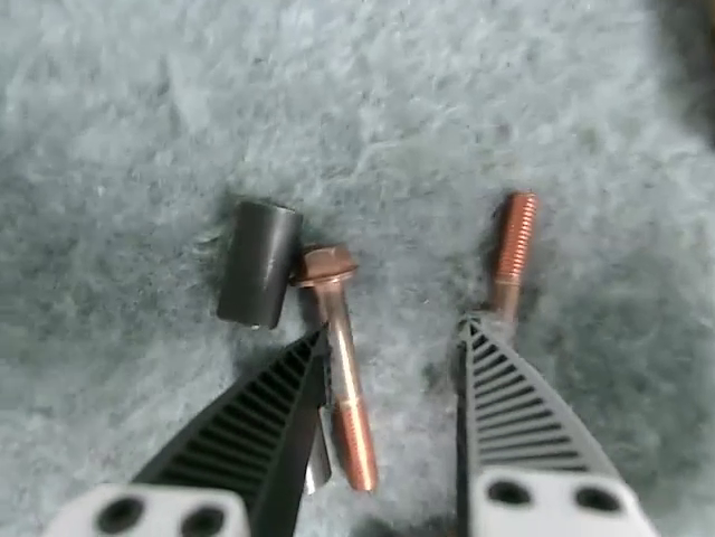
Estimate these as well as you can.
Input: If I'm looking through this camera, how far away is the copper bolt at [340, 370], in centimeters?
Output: That's 14.5 centimeters.
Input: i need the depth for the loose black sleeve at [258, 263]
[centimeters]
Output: Roughly 13.6 centimeters from the viewpoint.
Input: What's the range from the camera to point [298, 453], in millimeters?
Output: Roughly 102 millimeters.
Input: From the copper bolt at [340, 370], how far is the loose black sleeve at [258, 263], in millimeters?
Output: Around 39 millimeters.
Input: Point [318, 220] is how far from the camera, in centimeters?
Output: It's about 15.1 centimeters away.
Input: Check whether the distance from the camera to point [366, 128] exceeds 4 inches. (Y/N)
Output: Y
